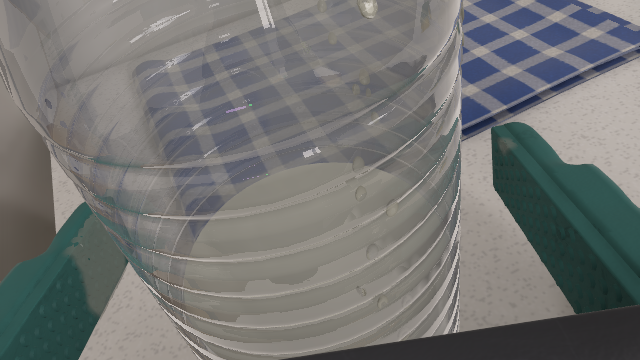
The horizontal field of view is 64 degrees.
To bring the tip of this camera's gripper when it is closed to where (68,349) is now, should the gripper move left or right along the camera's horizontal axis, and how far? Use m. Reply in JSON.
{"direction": "left", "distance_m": 0.052}

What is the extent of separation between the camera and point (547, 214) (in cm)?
11.1

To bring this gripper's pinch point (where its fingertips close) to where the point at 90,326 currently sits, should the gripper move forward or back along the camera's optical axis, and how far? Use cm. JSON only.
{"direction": "back", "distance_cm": 2.4}

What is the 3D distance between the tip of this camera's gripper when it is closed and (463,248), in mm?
128

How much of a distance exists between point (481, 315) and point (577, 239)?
138mm

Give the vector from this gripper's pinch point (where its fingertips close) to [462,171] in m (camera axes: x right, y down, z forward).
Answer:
(0.086, -0.008, 0.137)

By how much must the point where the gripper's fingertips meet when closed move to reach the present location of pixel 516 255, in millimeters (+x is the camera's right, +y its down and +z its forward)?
(98, 33, 91)

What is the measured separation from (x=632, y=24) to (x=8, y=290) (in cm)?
40.0

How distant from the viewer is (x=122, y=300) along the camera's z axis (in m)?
0.27

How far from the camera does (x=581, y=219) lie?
0.327ft

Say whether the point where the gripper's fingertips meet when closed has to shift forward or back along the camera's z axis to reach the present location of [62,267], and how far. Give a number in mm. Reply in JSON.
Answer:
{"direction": "back", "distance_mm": 31}

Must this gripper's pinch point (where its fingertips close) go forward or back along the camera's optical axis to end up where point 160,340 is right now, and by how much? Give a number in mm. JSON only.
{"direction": "forward", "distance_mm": 93}

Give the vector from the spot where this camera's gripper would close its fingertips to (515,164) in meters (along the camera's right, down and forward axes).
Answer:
(0.054, -0.007, -0.025)

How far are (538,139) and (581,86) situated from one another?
0.23 meters

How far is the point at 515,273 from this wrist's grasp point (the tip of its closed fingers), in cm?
13.3

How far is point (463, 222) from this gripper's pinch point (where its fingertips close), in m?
0.14

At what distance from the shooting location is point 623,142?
0.930ft

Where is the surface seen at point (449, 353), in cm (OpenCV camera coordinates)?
(1.5, 2.1, 6.1)

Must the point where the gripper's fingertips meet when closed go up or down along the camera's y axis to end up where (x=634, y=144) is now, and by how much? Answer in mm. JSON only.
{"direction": "up", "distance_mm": 23}

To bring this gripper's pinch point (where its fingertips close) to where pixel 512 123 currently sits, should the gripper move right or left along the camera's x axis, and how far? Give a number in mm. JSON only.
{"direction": "right", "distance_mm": 58}
